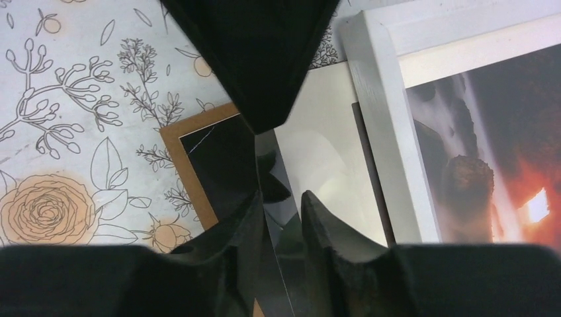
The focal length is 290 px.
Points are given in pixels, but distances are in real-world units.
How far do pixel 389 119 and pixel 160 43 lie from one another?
0.407ft

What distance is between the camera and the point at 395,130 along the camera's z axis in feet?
0.478

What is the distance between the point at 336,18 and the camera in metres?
0.171

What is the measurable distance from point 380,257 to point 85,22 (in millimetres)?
167

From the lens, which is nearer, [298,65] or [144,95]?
[298,65]

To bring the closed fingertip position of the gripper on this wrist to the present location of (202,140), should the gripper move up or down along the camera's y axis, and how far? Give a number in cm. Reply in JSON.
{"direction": "up", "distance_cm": 2.9}

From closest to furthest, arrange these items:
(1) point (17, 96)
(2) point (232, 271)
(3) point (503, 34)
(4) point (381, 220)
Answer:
(2) point (232, 271)
(1) point (17, 96)
(4) point (381, 220)
(3) point (503, 34)

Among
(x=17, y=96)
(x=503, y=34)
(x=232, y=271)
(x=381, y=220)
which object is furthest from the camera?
(x=503, y=34)

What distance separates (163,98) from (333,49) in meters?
0.101

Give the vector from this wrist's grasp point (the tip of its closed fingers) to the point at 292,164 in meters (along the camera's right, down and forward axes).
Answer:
(0.006, -0.017, 0.014)

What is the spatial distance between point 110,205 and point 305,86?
121mm

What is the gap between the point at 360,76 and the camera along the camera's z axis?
16.0cm

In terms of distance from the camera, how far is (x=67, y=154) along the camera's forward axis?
0.136 meters

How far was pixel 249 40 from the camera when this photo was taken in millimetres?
73

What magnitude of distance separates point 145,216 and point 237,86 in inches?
3.91

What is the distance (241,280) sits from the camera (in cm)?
8.2

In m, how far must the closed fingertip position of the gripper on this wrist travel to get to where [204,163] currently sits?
0.044

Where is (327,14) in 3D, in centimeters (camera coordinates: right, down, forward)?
(1.1, -3.8, 7.2)

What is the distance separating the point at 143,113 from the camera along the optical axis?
5.69 inches

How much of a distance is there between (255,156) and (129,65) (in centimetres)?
7.8

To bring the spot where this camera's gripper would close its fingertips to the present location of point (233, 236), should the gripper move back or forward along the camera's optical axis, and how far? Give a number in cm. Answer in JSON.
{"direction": "back", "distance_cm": 6.3}

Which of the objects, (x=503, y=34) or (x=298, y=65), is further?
(x=503, y=34)

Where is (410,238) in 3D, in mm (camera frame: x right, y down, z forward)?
(73, 44, 164)

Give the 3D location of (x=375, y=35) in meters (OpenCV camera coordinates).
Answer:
(0.045, -0.062, 0.140)

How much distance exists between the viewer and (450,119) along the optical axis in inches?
7.62

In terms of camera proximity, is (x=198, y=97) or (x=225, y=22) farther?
(x=198, y=97)

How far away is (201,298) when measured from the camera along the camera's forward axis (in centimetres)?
5.4
